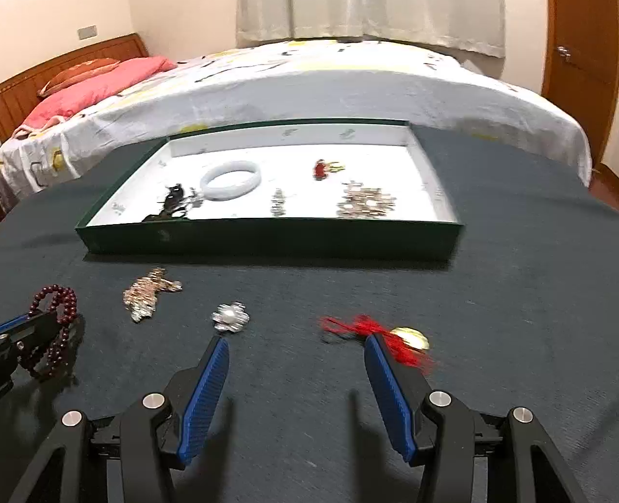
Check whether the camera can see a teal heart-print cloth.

No

Give the pixel coordinates of the gold disc. If it isn't there, say none.

x=412, y=338

In terms of depth, which comes first from the camera: the pearl flower brooch at x=231, y=317 or pixel x=180, y=88? If it isn't there, say none.

The pearl flower brooch at x=231, y=317

Depth reading at pixel x=308, y=374? Measure in meters.

0.149 metres

